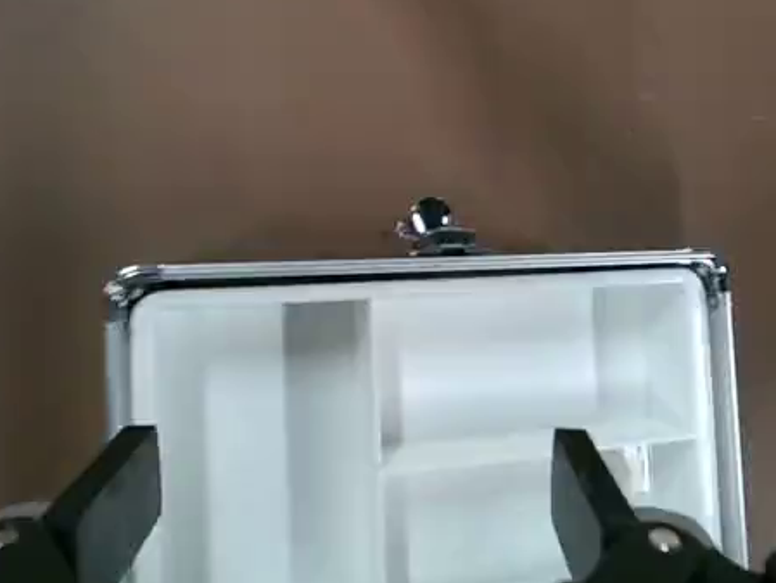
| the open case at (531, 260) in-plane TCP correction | right 2.4 inches, up 0.8 inches |
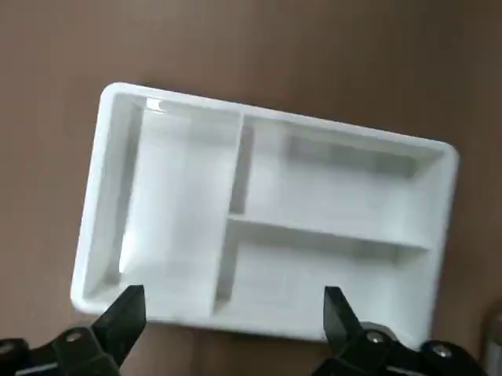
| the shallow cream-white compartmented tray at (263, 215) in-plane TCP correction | right 0.6 inches, up 0.9 inches |
